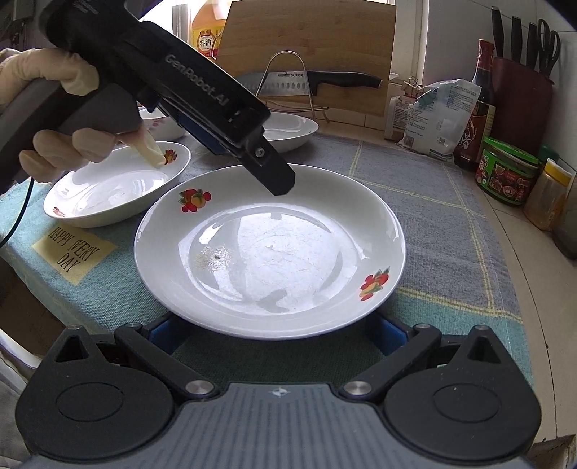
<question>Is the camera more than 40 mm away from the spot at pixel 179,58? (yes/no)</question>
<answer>yes</answer>
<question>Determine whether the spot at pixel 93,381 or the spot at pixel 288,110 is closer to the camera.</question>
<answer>spot at pixel 93,381</answer>
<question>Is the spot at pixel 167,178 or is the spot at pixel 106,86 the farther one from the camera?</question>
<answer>spot at pixel 167,178</answer>
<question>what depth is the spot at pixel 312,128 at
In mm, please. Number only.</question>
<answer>369</answer>
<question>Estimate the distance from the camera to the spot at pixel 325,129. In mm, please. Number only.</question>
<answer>472</answer>
